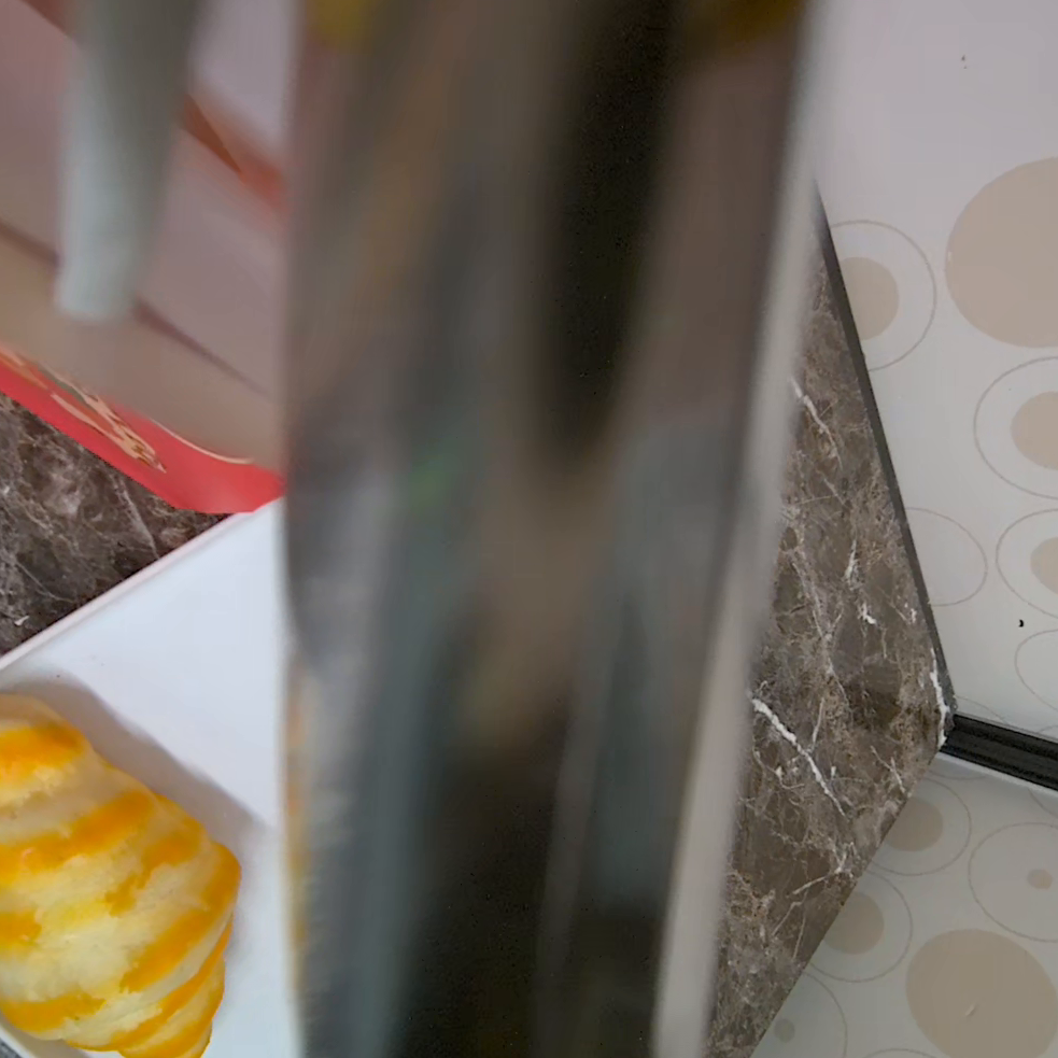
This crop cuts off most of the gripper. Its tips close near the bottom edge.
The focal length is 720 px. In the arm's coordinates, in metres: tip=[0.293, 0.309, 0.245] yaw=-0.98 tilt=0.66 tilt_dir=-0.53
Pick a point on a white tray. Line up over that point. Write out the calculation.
White tray: at (156, 669)
Going straight down, the gripper lands at: (177, 668)
Offset right in the picture ≈ -0.007 m
Offset up in the picture ≈ 0.000 m
Picture right, in the arm's axes = (cos(yaw), sin(yaw)) = (cos(-0.98), sin(-0.98)) = (0.557, -0.830)
Picture up, in the arm's axes = (-sin(yaw), cos(yaw)) = (0.830, 0.557)
Move = offset right × picture right + offset up × picture up = -0.007 × (0.557, -0.830) + 0.000 × (0.830, 0.557) = (-0.004, 0.006) m
Goal = tip + move = (0.293, 0.309) + (-0.004, 0.006) = (0.289, 0.315) m
Length of the move = √((-0.004)² + 0.006²) = 0.007 m
Already lined up (within 0.02 m)? 0.007 < 0.02, so yes
